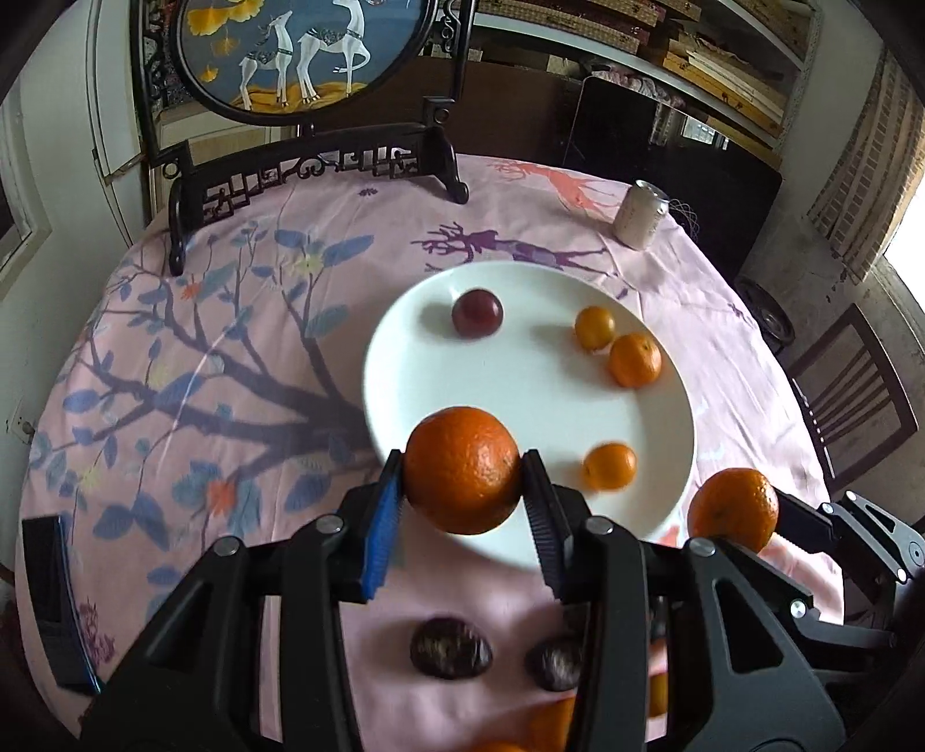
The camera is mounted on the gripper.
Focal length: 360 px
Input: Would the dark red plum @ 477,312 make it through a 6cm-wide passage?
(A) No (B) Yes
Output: B
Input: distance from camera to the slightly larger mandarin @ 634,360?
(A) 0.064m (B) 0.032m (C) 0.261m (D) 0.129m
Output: C
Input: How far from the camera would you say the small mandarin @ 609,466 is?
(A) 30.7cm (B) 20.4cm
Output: B
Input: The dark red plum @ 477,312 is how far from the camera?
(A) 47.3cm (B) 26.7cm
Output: B
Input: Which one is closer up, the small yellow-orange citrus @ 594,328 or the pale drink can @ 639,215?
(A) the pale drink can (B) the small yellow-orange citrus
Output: B
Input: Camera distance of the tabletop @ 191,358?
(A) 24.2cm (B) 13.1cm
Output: A
